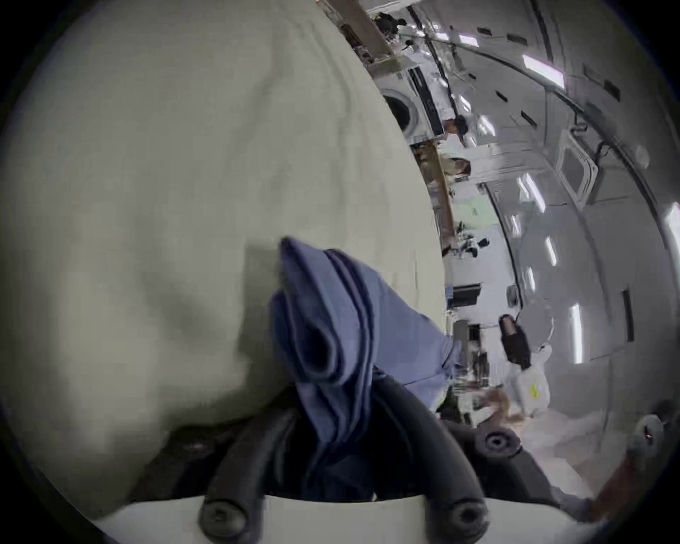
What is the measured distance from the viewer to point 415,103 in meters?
0.98

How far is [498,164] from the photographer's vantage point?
464.6 cm

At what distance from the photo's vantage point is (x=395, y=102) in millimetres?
1014

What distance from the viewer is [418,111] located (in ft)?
3.38

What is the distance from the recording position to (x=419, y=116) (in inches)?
41.99

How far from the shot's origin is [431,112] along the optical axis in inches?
39.59
